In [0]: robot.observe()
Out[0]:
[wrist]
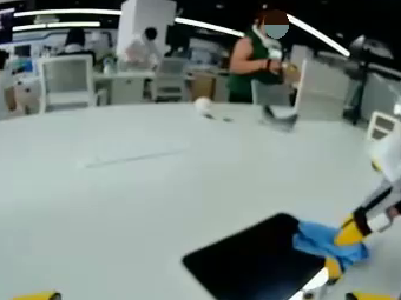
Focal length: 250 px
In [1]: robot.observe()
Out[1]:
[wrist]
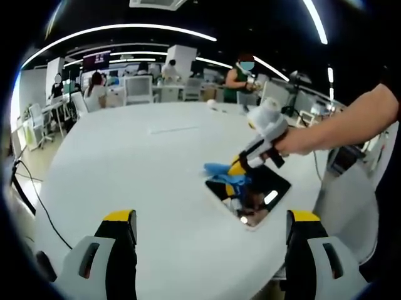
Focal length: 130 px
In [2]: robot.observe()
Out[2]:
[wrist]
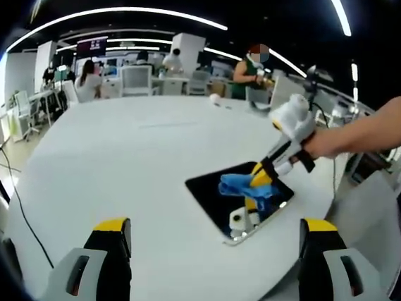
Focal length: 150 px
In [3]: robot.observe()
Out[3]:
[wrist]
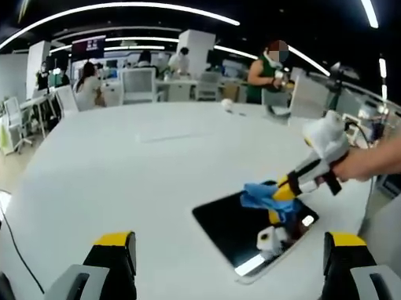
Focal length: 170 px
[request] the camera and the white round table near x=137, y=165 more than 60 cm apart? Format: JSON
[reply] {"estimate": false}
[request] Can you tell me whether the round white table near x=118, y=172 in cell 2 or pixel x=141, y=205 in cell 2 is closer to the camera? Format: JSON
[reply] {"estimate": "pixel x=141, y=205 in cell 2"}
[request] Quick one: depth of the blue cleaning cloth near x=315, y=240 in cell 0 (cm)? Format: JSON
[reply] {"estimate_cm": 34.4}
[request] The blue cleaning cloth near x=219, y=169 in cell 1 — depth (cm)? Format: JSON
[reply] {"estimate_cm": 33.4}
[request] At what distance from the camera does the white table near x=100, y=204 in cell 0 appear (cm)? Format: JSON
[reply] {"estimate_cm": 39.0}
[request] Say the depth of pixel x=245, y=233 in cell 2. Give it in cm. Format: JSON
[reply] {"estimate_cm": 21.8}
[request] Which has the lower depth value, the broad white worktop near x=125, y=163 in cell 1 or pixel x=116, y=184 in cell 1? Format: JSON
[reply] {"estimate": "pixel x=116, y=184 in cell 1"}
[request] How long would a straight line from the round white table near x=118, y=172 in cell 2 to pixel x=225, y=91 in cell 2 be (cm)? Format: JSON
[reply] {"estimate_cm": 434.2}
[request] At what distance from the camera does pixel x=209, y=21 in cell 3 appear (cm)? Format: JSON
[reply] {"estimate_cm": 424.7}
